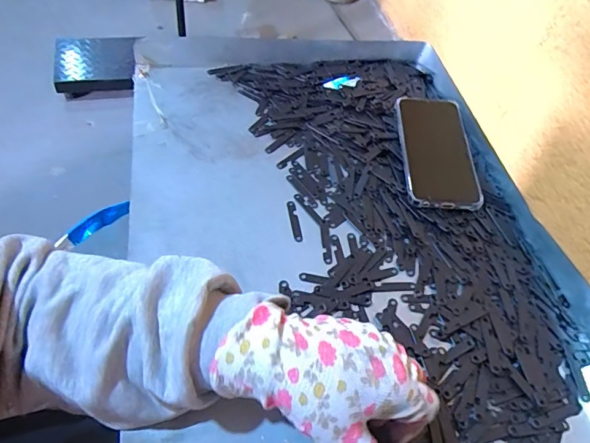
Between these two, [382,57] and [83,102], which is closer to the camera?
[382,57]

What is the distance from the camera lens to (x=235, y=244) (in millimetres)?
430

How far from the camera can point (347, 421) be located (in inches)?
10.79

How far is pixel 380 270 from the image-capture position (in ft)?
1.409

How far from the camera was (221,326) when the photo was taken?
0.938 feet

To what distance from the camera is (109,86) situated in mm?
1715

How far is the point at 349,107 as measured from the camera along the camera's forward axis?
1.885 feet

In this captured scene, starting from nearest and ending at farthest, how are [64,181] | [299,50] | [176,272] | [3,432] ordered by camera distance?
1. [176,272]
2. [3,432]
3. [299,50]
4. [64,181]

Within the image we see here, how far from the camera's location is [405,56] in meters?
0.650

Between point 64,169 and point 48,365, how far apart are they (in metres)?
1.529

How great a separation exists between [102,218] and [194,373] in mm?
377

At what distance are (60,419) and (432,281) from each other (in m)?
0.424

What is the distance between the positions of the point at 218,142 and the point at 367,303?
0.252 metres

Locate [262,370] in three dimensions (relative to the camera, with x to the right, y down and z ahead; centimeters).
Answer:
(-1.9, 8.9, 27.2)

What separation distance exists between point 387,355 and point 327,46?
1.552ft

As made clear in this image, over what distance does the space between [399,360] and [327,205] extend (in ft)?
0.708

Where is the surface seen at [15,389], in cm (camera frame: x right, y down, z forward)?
(-18.7, 11.2, 30.4)

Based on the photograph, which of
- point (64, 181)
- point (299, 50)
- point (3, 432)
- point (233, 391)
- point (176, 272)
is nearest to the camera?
point (233, 391)

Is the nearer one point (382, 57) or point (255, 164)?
point (255, 164)

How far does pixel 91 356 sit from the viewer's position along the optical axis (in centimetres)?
28.1

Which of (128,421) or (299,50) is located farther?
(299,50)

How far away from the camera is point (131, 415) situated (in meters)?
0.297

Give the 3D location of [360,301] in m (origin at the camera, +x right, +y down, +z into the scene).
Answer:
(0.058, 0.071, 0.404)
